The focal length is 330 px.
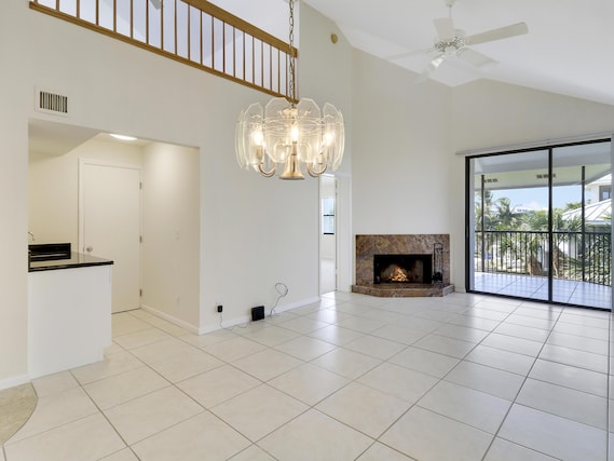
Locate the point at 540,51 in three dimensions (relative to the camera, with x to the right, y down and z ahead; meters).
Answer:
(2.31, -1.78, 3.29)

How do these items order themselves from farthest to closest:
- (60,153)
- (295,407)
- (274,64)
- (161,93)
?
1. (274,64)
2. (60,153)
3. (161,93)
4. (295,407)

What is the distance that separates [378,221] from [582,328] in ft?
10.6

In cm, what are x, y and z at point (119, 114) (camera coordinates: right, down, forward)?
(-182, -112, 314)

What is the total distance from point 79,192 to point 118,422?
3356mm

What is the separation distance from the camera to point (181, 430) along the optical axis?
6.96ft

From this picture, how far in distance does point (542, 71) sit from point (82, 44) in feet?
16.3

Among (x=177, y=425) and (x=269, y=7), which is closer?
(x=177, y=425)

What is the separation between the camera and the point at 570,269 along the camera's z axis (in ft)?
18.3

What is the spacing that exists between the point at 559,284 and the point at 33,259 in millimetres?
7542

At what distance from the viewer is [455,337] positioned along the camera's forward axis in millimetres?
3830

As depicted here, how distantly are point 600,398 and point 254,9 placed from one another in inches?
263

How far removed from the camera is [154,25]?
6002 mm

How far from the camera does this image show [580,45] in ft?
9.56

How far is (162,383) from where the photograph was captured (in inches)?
107

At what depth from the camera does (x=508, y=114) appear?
5457 mm

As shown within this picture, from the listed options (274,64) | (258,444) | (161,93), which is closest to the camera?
(258,444)

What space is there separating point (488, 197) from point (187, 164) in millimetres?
5207

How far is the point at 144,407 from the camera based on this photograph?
7.80 ft

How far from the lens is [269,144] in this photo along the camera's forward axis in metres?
2.97

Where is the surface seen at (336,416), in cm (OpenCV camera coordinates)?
(20, 129, 229)

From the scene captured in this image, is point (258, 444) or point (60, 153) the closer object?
point (258, 444)

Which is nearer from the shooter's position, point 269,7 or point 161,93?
point 161,93
